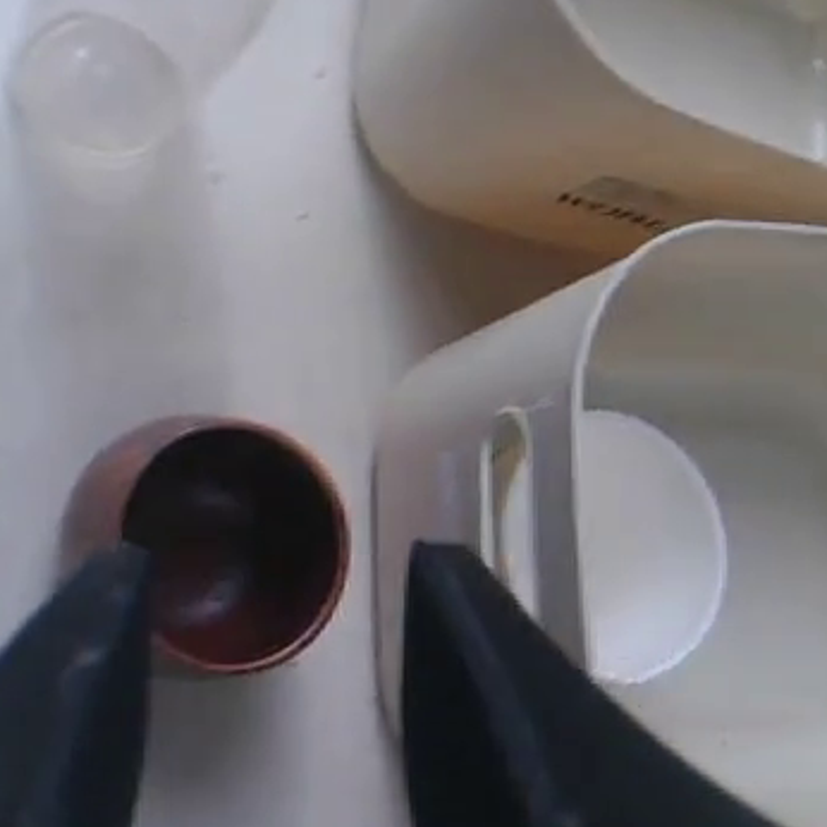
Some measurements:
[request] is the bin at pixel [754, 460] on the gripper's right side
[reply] Yep.
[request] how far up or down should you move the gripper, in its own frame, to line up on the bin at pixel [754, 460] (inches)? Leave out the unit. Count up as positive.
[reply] -5.6
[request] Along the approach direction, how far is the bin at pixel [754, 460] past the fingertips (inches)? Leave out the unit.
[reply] 12.1
